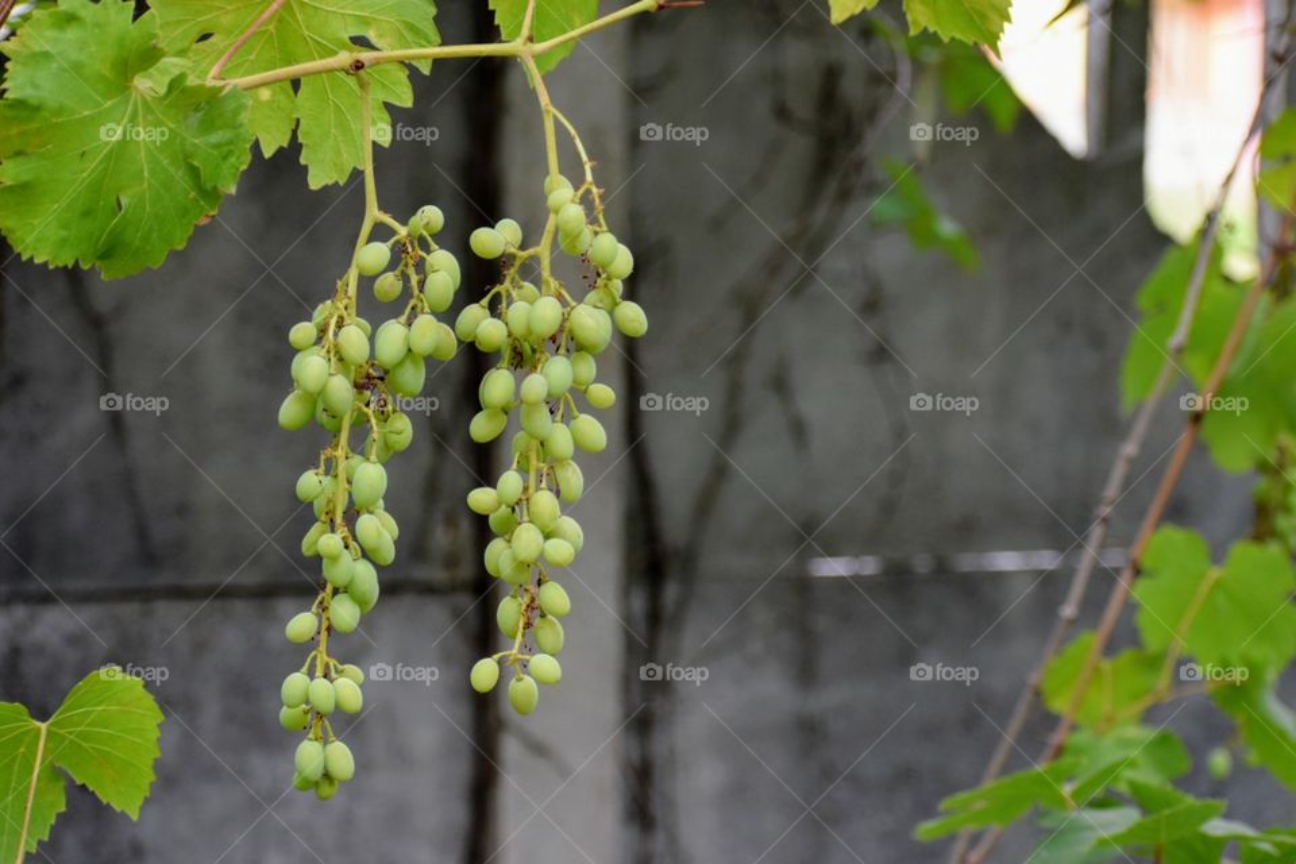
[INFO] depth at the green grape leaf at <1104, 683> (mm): 1258
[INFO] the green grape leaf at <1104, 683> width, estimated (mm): 65
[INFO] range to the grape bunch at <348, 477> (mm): 687
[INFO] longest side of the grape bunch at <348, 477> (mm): 205
